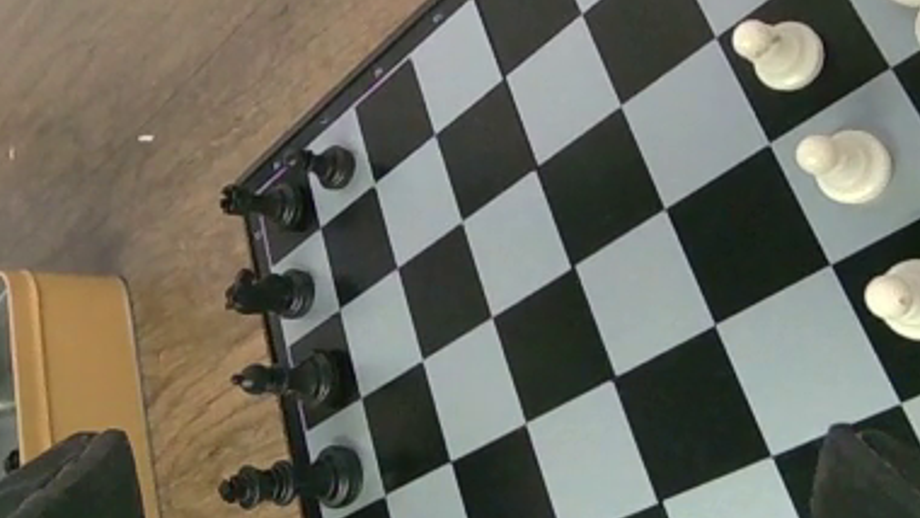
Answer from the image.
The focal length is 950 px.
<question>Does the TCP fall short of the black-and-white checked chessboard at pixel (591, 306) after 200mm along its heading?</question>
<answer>nope</answer>
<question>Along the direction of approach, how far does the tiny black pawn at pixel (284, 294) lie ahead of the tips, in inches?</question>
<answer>8.0in</answer>
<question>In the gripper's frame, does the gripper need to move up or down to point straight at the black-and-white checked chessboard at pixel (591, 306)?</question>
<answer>down</answer>
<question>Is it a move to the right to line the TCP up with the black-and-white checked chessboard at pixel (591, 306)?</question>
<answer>yep</answer>
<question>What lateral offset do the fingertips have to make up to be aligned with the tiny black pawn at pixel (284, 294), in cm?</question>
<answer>6.5cm to the left</answer>
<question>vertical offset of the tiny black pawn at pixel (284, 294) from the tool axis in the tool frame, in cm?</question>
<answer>11.3cm down</answer>
